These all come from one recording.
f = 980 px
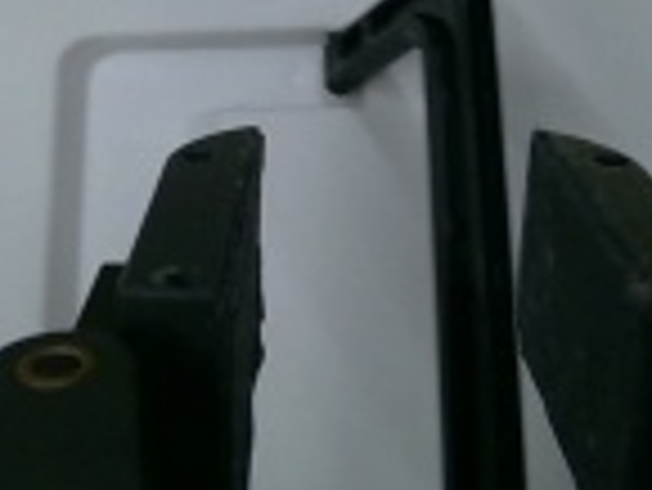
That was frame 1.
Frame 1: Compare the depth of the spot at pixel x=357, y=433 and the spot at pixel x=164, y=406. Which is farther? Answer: The spot at pixel x=357, y=433.
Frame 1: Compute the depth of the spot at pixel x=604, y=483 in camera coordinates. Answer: 8.3 cm.
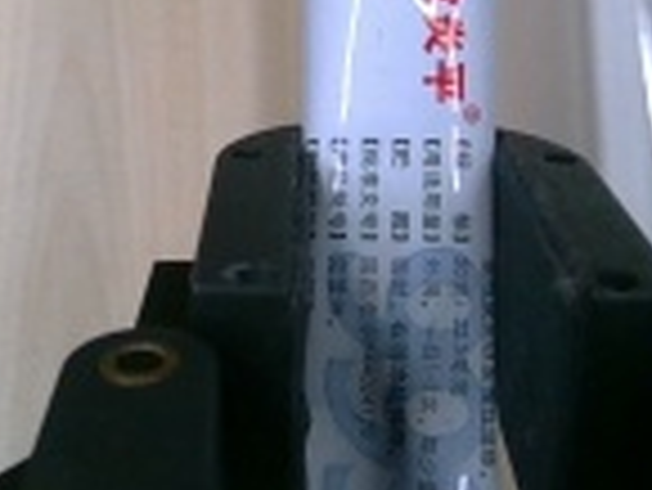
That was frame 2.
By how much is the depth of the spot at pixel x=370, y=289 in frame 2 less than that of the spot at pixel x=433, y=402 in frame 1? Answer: 9.4 cm.
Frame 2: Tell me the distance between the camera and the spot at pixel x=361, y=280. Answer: 8.5 cm.
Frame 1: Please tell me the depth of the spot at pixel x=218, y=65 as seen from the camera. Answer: 19.1 cm.
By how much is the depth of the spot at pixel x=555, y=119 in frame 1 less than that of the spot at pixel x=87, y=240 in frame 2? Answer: 8.1 cm.
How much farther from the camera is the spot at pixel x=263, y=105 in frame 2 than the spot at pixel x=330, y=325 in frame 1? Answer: 9.0 cm.
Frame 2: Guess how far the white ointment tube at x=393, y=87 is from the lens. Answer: 8.6 cm.
